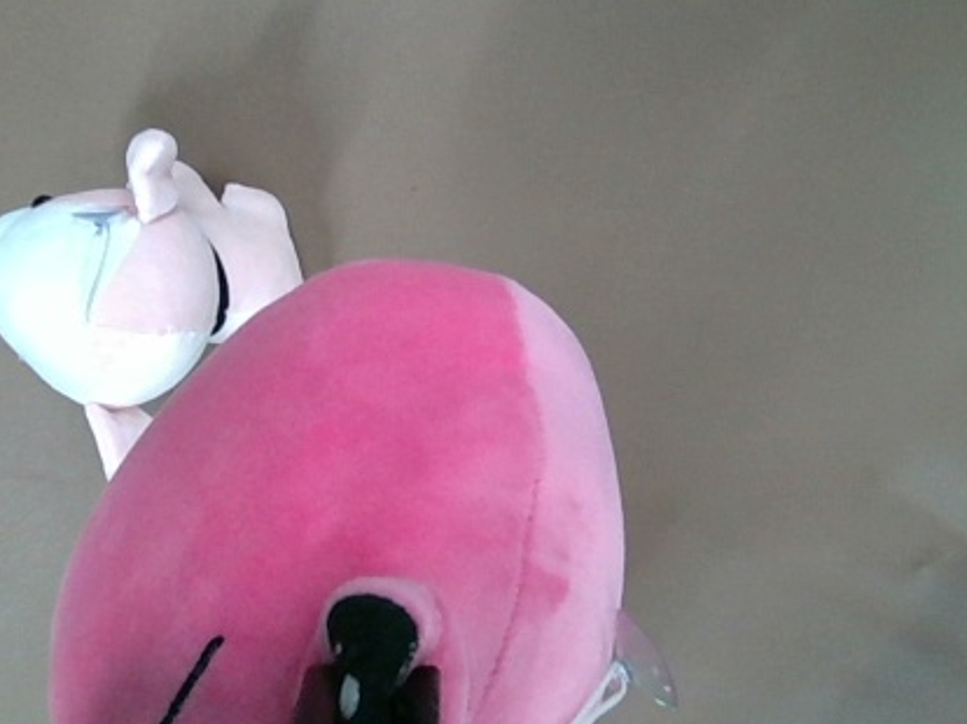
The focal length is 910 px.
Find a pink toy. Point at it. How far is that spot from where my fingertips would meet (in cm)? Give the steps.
Where the fingertips would meet: pixel (371, 713), depth ≈ 16.4 cm
Pink toy: pixel (395, 440), depth ≈ 20.6 cm
Ahead = object depth - fingertip depth = 20.6 - 16.4 = 4.2 cm
Right of the fingertips ≈ 0.3 cm
Down from the fingertips ≈ -4.7 cm
Distance = √(ahead² + right² + down²) = √(4.2² + 0.3² + (-4.7)²) = 6.3 cm
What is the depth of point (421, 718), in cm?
13.8
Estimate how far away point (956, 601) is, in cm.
69.0
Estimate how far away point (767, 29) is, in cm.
53.1
